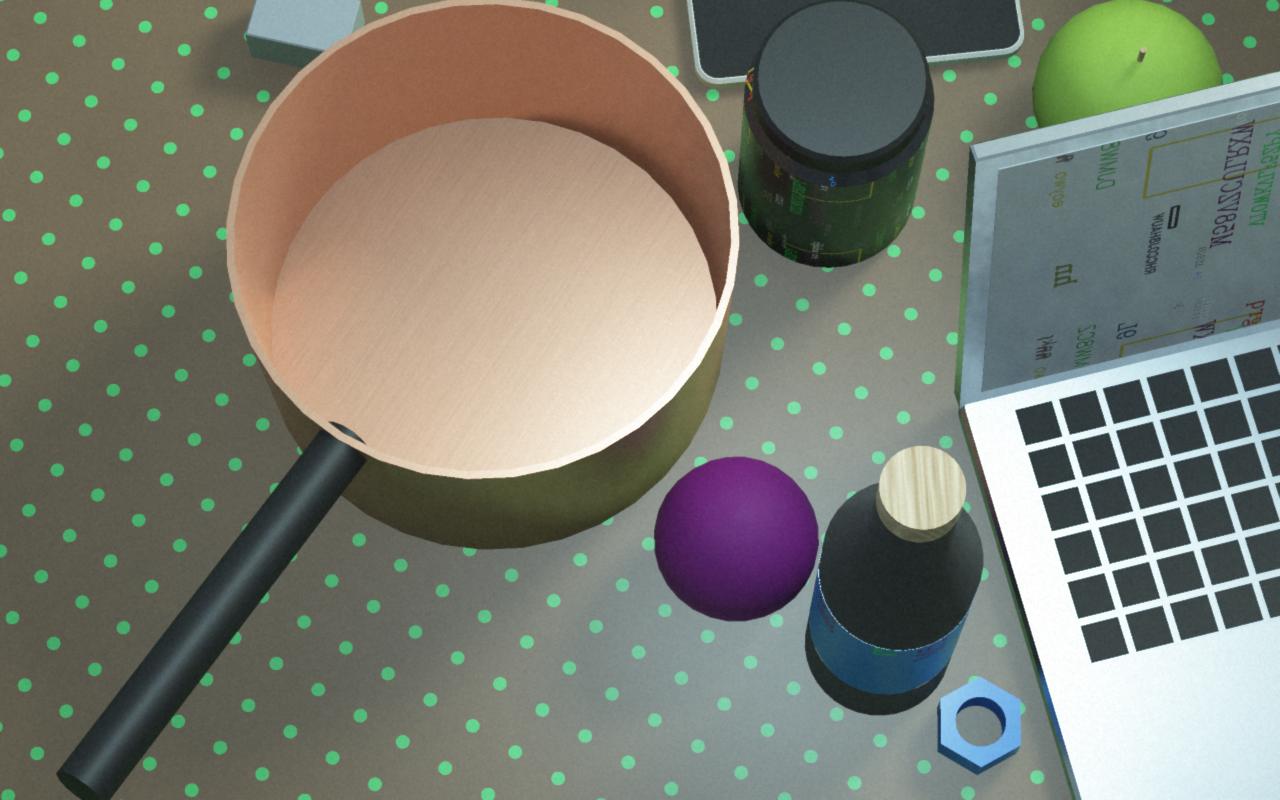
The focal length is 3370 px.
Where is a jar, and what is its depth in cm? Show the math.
Pixel: (834, 133)
Opposite edges: (742, 126), (927, 140)
Span in the image = √((927 − 742)² + (140 − 126)²) = 186 px
True span ≈ 7.3 cm
Distance from the camera = focal length × true span ÷ span in the image = 3370 × 7.3 ÷ 186 = 132.3 cm
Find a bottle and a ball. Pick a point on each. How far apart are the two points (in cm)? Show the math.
Bottle: pixel (894, 586), depth ≈ 121.7 cm
Ball: pixel (736, 539), depth ≈ 132.8 cm
Gap in the image plane ≈ 5.5 cm
Depth gap = 132.8 − 121.7 = 11.1 cm
Straight-line distance = √(gap in the image plane² + depth gap²) = √(5.5² + 11.1²) = 12.4 cm
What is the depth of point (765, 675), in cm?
137.8
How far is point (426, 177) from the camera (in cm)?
144.0
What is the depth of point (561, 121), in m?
1.44
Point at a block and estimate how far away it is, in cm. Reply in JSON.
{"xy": [300, 28], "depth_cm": 143.8}
